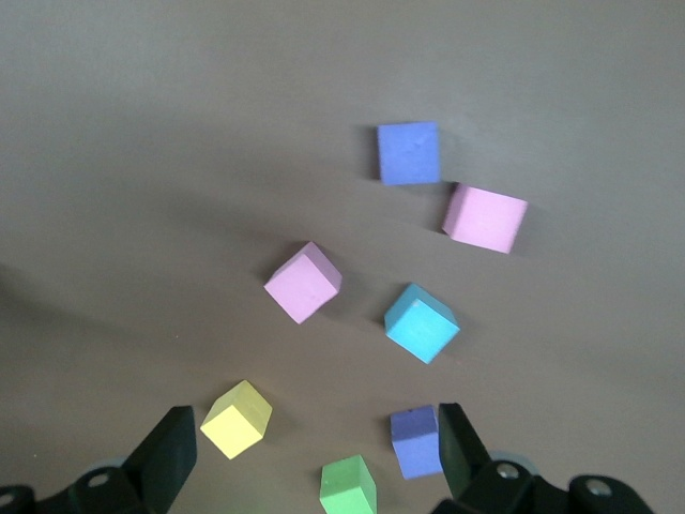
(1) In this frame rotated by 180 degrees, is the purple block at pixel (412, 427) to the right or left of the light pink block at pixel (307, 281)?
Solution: left
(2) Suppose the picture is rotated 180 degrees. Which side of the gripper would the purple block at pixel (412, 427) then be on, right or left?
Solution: left
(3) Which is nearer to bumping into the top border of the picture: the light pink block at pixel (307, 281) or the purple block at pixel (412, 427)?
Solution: the light pink block
